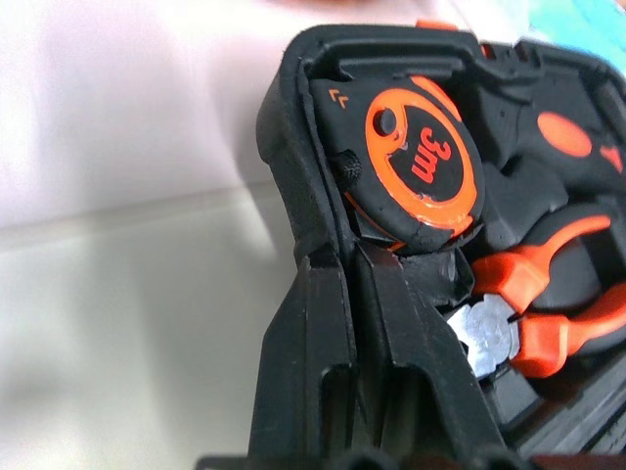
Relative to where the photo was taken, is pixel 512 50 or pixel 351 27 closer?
pixel 351 27

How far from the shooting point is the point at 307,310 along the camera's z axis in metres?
0.07

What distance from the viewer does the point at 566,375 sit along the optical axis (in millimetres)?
124

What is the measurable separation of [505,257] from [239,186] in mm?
103

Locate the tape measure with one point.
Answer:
(423,162)

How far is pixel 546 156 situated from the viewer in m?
0.16

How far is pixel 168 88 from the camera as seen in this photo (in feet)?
0.55

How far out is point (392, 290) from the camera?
7.4cm

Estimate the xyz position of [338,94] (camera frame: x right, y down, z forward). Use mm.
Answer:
(8, -39, 106)

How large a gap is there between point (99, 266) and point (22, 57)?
0.09m

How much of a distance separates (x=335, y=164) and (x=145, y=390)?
91mm

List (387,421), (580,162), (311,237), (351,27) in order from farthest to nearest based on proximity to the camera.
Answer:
(580,162), (351,27), (311,237), (387,421)

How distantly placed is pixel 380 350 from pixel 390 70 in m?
0.10

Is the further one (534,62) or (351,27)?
(534,62)

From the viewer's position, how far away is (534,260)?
0.417ft

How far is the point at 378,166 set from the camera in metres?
0.10

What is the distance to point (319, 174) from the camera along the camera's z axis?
9.8cm

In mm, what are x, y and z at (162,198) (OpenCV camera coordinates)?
(-55, -14, 144)
